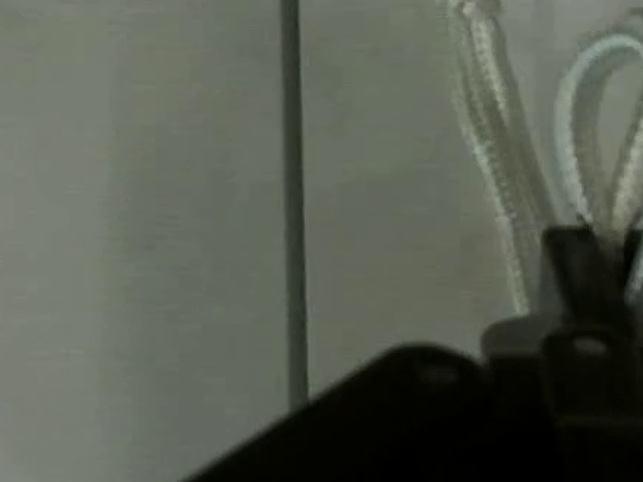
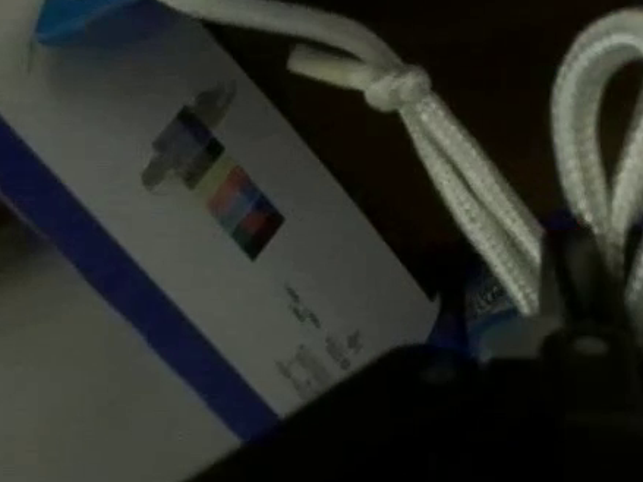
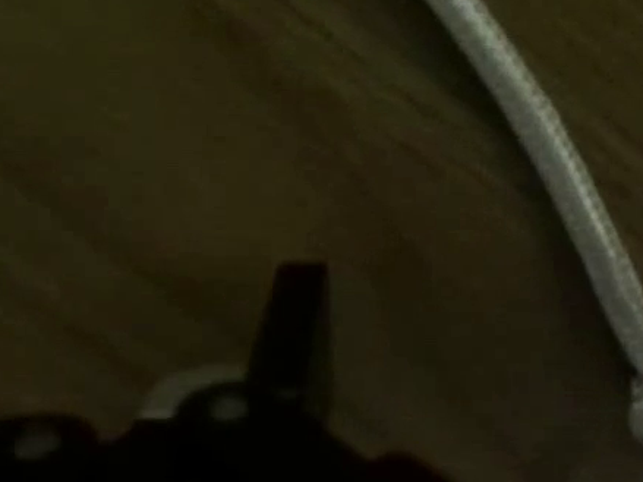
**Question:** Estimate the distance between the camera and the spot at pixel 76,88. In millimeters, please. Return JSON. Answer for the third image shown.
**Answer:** {"estimate_mm": 162}

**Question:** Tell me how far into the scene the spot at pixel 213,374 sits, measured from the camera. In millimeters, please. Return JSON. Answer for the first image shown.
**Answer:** {"estimate_mm": 314}

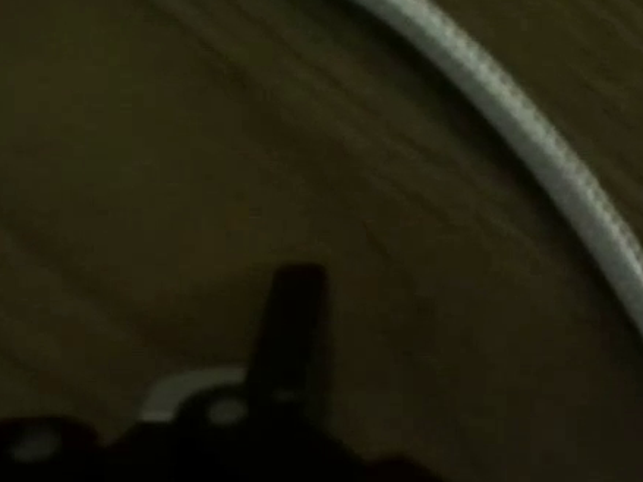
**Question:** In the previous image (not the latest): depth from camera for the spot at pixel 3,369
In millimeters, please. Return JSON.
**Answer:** {"estimate_mm": 182}

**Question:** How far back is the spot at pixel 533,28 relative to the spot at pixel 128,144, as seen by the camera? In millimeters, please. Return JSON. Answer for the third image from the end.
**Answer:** {"estimate_mm": 191}

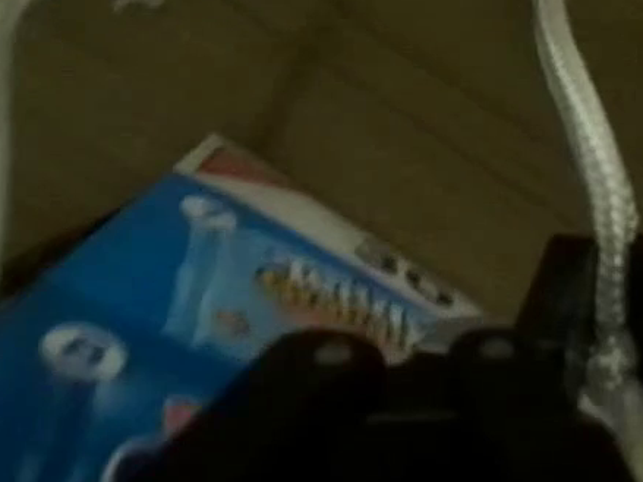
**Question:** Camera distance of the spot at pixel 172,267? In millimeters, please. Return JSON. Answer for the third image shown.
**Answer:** {"estimate_mm": 173}

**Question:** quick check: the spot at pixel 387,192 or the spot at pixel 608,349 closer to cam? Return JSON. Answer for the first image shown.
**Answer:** {"estimate": "spot at pixel 608,349"}

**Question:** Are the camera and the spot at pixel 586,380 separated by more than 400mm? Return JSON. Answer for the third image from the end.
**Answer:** {"estimate": false}

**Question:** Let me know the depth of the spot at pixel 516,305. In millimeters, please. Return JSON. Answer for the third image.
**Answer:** {"estimate_mm": 173}

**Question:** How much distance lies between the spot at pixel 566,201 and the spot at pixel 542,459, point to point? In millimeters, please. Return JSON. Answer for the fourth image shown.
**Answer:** {"estimate_mm": 44}

